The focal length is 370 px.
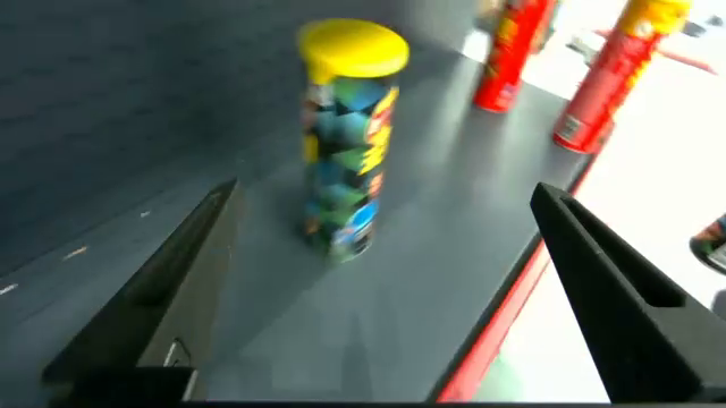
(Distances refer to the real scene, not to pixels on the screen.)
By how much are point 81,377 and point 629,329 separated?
110 mm

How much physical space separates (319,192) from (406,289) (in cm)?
12.9

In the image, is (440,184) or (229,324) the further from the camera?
(440,184)

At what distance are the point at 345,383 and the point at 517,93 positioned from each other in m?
0.574

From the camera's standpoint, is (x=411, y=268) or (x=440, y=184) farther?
(x=440, y=184)

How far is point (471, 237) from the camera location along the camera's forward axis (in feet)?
1.363

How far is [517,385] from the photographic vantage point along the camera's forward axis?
31.3cm

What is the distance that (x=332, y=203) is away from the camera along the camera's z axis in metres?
0.319

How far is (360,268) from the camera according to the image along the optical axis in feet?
1.235

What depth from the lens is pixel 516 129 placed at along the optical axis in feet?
1.893

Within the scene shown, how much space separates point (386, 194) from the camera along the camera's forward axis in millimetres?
460

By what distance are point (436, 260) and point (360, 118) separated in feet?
0.636

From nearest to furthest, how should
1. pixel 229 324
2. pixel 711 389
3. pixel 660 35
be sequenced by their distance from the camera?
pixel 711 389 → pixel 229 324 → pixel 660 35

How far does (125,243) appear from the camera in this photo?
0.389 metres

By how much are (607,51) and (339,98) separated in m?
0.407

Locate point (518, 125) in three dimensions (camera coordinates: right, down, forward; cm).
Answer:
(25.1, -13.5, 58.7)

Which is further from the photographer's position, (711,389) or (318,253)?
(318,253)

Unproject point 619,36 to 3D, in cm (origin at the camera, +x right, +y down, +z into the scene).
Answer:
(31.3, -21.0, 44.2)

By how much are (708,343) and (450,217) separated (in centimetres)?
37.4

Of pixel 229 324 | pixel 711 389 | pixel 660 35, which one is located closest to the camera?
pixel 711 389

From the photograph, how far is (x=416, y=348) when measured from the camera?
0.317 meters

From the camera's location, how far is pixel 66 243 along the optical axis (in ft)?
1.259

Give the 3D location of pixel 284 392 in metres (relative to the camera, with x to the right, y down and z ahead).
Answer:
(-0.060, 0.142, 0.285)
